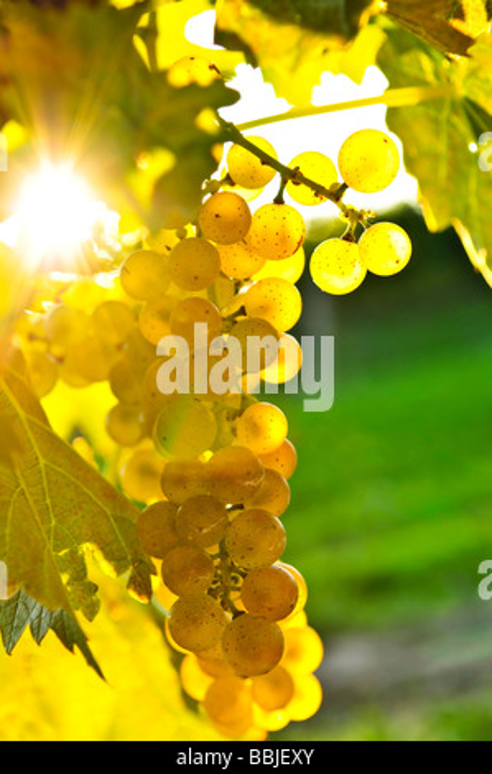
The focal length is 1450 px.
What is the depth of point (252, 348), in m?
0.374
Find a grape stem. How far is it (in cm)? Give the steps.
Pixel: (287, 170)
Opposite edges: (218, 119), (349, 209)
Apparent size = √((349 − 218)² + (209 − 119)²) = 159 px
True size ≈ 4.0 cm
Distance from the camera = focal length × true size ÷ apparent size = 1450 × 4.0 ÷ 159 = 36.5 cm
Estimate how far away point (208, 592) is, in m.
0.382
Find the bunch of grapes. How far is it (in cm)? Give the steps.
Pixel: (221, 432)
Opposite edges: (211, 718), (216, 76)
Apparent size = √((216 − 211)² + (718 − 76)²) = 642 px
True size ≈ 16.8 cm
Distance from the camera = focal length × true size ÷ apparent size = 1450 × 16.8 ÷ 642 = 37.9 cm
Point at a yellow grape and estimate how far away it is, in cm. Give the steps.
Pixel: (369, 160)
Opposite edges: (367, 191), (371, 129)
Apparent size = √((371 − 367)² + (191 − 129)²) = 62 px
True size ≈ 1.6 cm
Distance from the camera = focal length × true size ÷ apparent size = 1450 × 1.6 ÷ 62 = 37.4 cm
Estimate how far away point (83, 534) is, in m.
0.389
